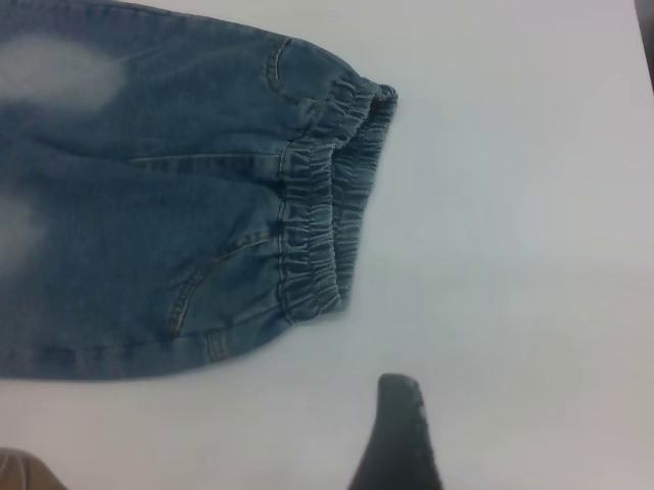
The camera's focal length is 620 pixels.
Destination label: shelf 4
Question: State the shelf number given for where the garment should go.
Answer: Shelf 4

Question: How far from the camera would you say the point at (x=365, y=214) is in inches? Digits only.
Answer: 20.6

Question: distance from camera to the waistband @ (x=322, y=204) in inches? Digits only.
Answer: 20.4

Question: Estimate the camera's range to the point at (x=305, y=58). Give it in inches. Digits only.
Answer: 22.9

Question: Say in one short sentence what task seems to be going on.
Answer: The gripper seems to be handling or folding a piece of clothing on a white surface.

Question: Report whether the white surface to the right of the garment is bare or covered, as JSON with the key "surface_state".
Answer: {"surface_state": "bare"}

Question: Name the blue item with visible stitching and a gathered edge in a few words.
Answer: Denim pants with elastic waist

